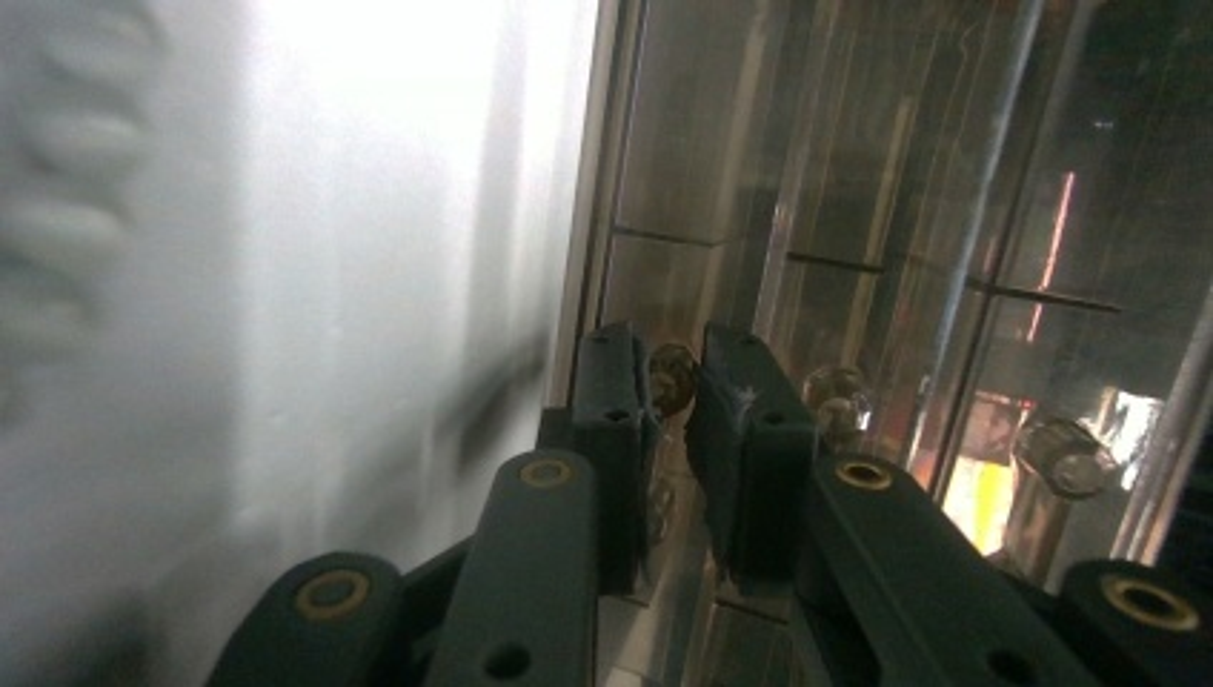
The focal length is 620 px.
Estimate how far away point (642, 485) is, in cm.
7.6
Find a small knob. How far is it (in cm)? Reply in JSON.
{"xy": [673, 376], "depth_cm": 9.6}
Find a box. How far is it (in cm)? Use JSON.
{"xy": [885, 259], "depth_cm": 10.6}
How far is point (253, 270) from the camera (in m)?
0.056
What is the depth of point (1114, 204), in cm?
9.6
